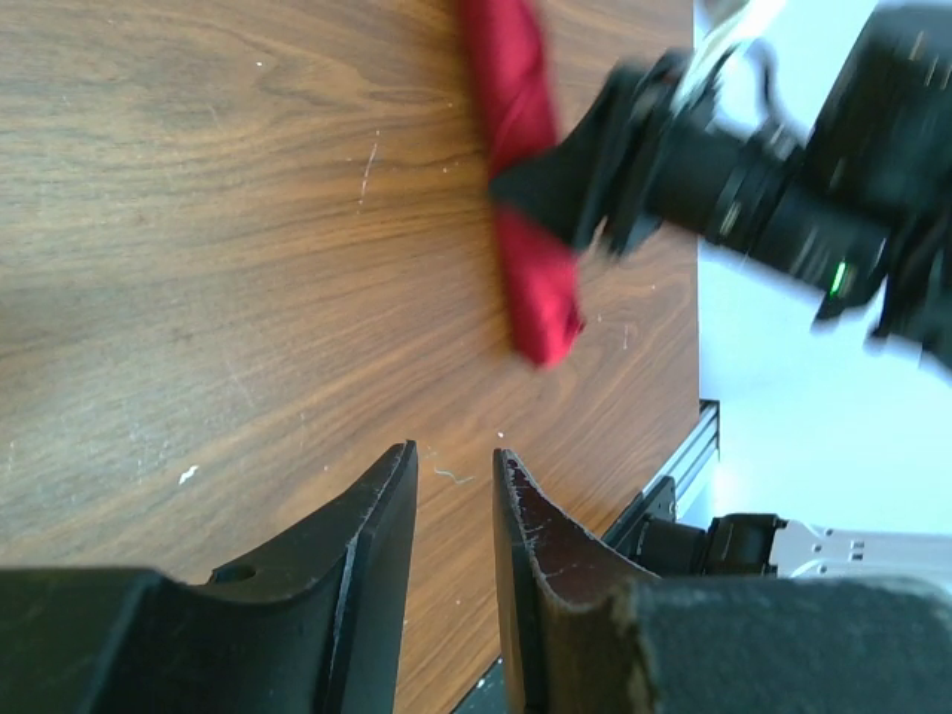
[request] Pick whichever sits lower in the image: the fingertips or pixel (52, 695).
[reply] pixel (52, 695)
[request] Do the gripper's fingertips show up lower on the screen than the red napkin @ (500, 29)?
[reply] yes
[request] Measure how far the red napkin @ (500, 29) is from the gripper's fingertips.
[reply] 268 millimeters
